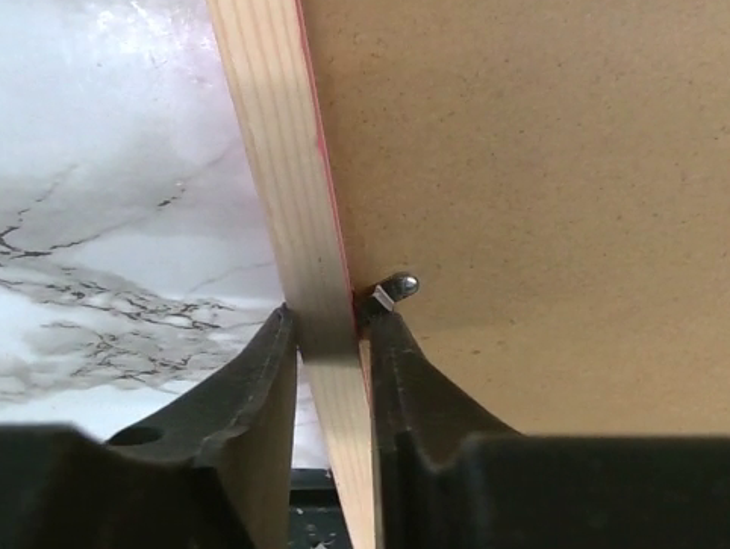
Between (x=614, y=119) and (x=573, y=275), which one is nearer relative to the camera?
(x=614, y=119)

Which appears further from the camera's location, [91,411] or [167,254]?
[91,411]

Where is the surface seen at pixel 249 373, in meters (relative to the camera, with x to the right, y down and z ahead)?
(-0.019, 0.017, 0.100)

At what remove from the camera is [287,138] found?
0.123m

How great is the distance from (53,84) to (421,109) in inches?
3.05

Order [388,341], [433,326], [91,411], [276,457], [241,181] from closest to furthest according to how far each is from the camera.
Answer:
[276,457]
[388,341]
[241,181]
[433,326]
[91,411]

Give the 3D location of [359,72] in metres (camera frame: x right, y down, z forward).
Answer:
(-0.001, -0.042, 0.121)

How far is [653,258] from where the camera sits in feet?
0.495

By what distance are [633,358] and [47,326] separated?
0.551 ft

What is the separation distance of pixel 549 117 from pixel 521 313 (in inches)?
2.22

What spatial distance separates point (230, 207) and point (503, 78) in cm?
6.9

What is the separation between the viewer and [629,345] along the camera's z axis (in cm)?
17.0

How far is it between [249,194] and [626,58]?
0.087 meters

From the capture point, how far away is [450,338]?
0.167m

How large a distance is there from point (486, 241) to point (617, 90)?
45 mm

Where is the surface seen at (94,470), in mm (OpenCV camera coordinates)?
(-17, 12, 38)

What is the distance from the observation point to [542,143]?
0.131 m

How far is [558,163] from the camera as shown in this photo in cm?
13.4

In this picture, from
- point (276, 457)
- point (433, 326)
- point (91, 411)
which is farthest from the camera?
point (91, 411)

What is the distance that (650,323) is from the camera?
0.541ft

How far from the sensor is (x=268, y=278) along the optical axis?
0.157 m

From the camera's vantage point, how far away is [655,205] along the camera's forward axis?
0.462 ft

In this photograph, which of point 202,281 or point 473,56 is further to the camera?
point 202,281
